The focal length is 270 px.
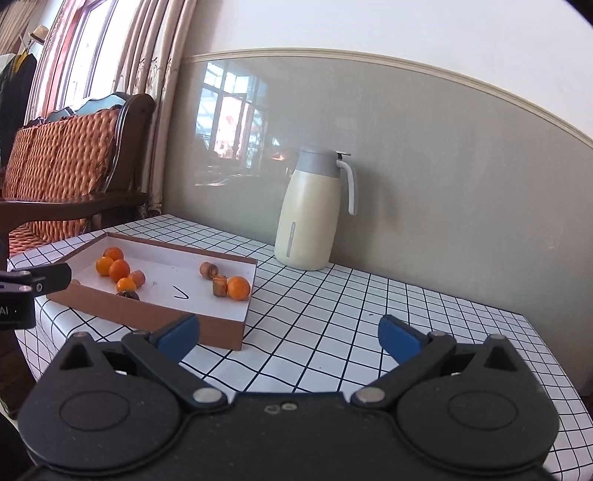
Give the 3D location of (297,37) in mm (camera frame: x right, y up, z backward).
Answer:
(23, 624, -627)

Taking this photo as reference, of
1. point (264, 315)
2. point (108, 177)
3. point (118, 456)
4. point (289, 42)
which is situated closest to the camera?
point (118, 456)

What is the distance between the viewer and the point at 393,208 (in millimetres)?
649

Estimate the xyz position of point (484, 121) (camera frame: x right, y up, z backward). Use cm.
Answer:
(48.6, 32.5, -50.8)

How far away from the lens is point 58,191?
76.9 cm

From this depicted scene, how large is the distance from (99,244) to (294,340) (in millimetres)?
416

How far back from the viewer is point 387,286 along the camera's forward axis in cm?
61.3

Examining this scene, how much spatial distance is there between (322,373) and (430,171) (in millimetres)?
537

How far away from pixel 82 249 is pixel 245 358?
36.1 centimetres

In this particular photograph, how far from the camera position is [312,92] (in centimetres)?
64.5

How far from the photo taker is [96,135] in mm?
710

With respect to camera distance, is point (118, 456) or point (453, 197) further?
point (453, 197)

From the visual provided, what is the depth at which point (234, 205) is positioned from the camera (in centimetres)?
80.1

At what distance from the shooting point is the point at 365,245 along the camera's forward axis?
69.4 centimetres

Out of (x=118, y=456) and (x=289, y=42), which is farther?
(x=289, y=42)

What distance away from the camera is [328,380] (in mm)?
308

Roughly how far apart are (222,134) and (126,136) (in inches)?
12.48

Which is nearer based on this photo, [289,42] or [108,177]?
[289,42]

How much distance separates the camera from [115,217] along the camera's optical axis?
737 mm

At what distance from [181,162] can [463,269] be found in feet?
2.97

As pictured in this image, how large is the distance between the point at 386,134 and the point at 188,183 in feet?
2.03

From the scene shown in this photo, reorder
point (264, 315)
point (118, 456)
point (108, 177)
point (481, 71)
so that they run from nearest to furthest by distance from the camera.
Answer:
point (118, 456)
point (264, 315)
point (481, 71)
point (108, 177)

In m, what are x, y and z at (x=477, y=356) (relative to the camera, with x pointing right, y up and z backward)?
(0.057, -0.032, -0.066)
